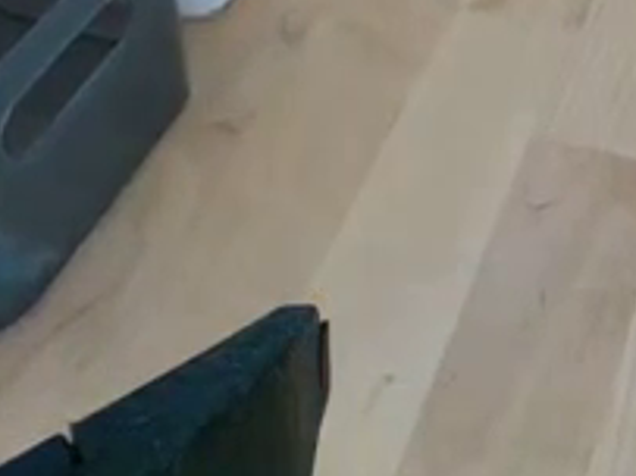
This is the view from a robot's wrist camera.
true distance the spot at 505,205 to the spot at 584,129 - 41 mm
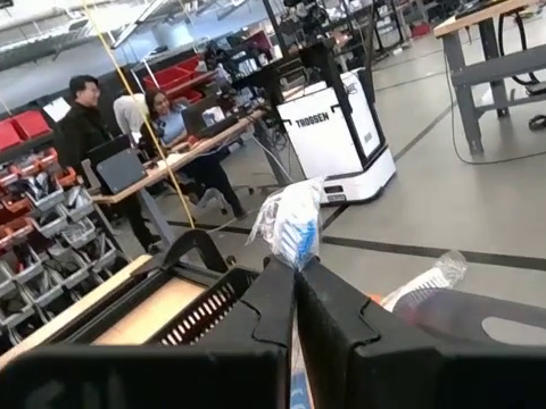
true distance the spot at 15,302 to the spot at 167,233 - 979 mm
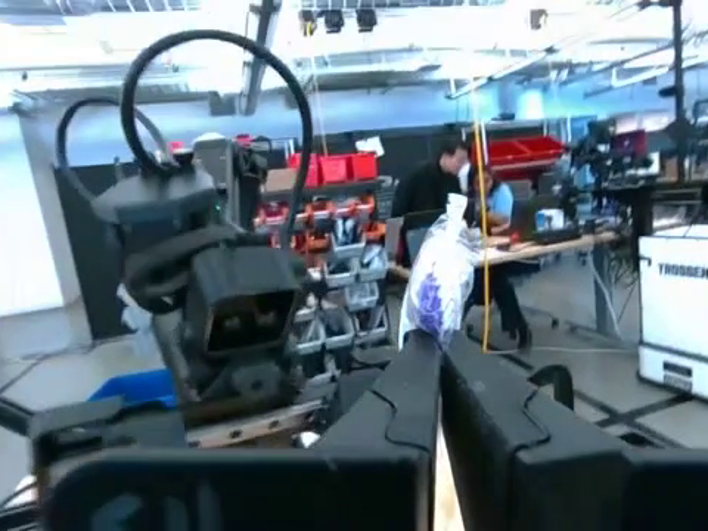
true distance the spot at 298,31 to the spot at 486,81 - 1920 mm
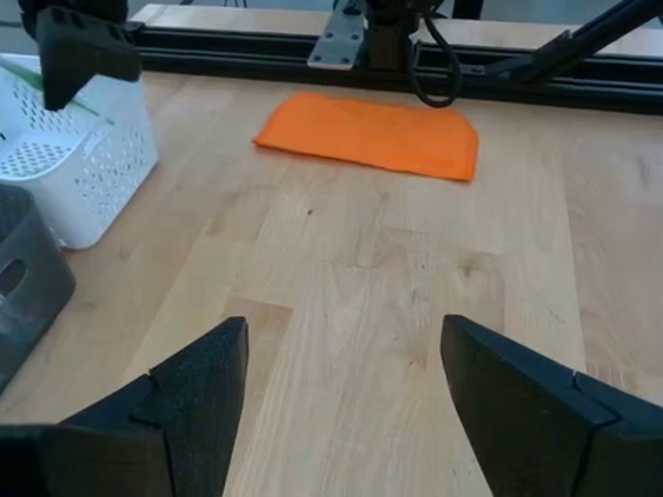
true distance the spot at 227,449 to the spot at 151,296 - 257 mm
